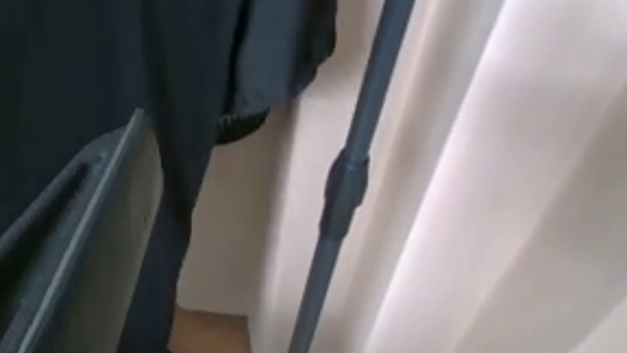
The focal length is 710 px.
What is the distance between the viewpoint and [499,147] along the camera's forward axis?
2.314 feet

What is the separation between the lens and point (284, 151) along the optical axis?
0.908 metres

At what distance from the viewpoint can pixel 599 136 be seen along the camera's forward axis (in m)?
0.662

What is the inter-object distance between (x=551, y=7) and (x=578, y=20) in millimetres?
27

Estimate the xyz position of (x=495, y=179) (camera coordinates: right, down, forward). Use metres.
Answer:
(0.195, 0.004, 0.740)

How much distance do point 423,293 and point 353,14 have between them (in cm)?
37.1

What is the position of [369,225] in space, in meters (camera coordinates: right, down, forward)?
(0.075, 0.064, 0.912)

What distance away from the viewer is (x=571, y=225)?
71.9 centimetres

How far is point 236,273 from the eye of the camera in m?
1.228

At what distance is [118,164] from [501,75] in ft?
1.841

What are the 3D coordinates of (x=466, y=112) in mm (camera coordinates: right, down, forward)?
(148, -61, 666)

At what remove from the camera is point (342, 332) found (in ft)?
3.529

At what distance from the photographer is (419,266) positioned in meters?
0.848

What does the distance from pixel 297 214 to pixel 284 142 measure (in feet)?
0.326

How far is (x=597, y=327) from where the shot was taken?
0.708m

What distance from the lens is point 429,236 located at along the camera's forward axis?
805mm
